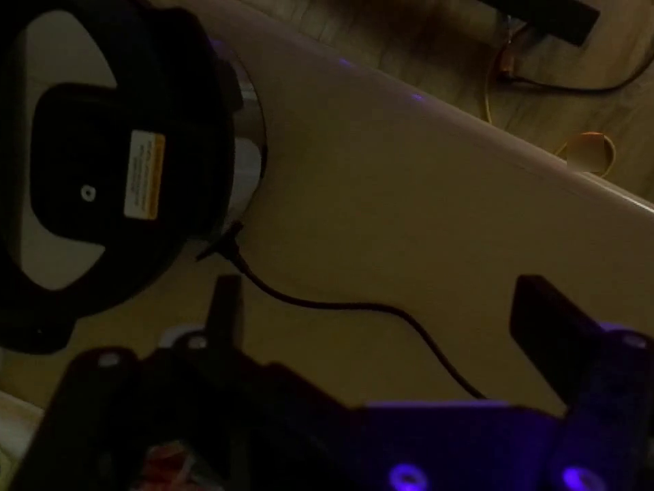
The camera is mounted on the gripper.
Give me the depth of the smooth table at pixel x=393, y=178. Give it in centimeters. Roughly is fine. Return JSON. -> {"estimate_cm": 54}
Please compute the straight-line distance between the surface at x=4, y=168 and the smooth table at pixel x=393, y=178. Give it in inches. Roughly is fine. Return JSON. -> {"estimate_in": 14}
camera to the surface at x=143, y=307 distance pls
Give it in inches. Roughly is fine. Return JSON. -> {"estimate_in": 24}
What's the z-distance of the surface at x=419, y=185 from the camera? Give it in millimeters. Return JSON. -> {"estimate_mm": 539}
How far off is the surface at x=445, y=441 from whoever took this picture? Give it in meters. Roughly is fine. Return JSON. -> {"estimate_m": 0.09}
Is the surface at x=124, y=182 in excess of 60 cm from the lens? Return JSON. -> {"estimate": false}
